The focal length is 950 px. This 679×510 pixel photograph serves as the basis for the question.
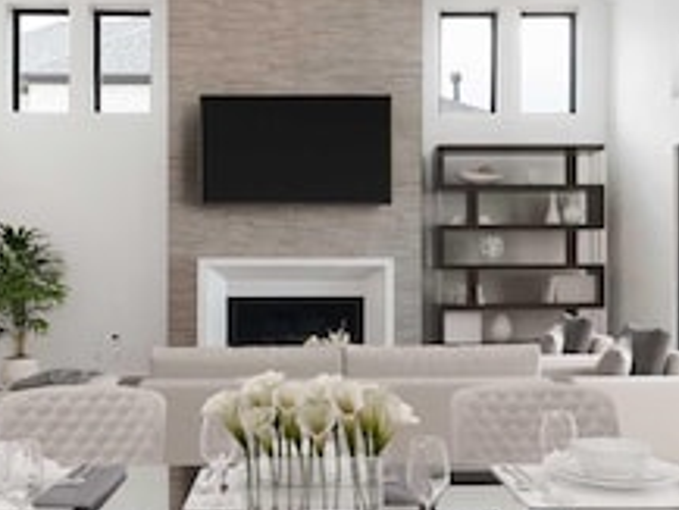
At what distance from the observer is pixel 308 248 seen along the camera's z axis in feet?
26.1

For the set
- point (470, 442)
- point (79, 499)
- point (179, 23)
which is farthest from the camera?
point (179, 23)

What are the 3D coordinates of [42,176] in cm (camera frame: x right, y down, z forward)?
(-262, -68, 832)

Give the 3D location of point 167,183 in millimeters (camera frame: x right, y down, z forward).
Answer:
(-1488, -614, 8200)

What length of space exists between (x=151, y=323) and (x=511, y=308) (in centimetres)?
313

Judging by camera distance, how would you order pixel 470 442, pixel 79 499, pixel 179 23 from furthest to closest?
pixel 179 23 > pixel 470 442 > pixel 79 499

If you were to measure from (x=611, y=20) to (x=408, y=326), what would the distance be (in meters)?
3.30

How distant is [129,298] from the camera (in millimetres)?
8332

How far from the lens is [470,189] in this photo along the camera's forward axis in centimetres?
815

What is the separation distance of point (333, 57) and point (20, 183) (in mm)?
2933

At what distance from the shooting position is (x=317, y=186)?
7.85 m

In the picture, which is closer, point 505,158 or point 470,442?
point 470,442

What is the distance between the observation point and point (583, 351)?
21.3 feet

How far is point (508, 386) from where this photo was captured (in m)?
2.38

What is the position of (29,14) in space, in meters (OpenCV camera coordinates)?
(-2.77, -2.14, 8.50)

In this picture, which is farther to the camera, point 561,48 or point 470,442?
point 561,48

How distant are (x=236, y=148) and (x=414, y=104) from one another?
1.56 metres

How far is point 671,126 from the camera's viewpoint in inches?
287

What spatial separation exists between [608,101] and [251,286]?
3.57 m

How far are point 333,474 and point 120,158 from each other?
23.4 ft

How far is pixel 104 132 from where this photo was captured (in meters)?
8.35

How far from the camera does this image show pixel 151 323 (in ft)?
27.4

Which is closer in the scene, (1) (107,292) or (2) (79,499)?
(2) (79,499)
